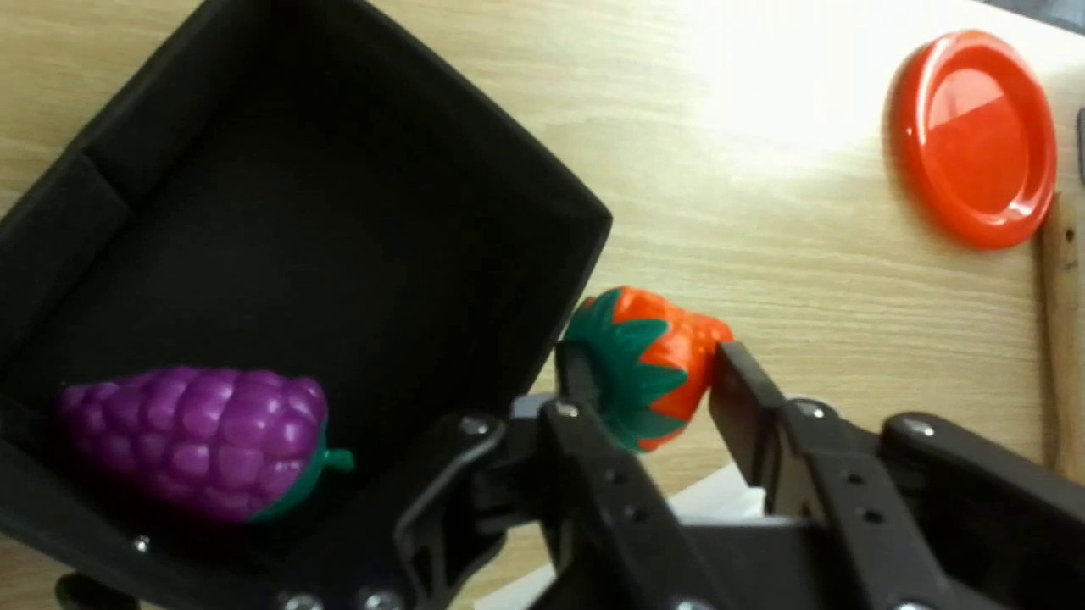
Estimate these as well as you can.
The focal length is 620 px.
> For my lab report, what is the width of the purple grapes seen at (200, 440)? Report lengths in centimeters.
About 4.1 centimeters.
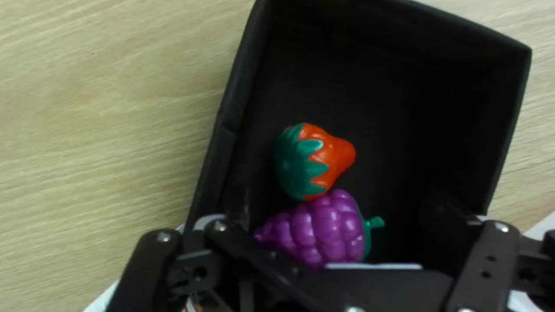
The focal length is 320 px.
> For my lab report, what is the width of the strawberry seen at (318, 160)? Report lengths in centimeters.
About 4.0 centimeters.
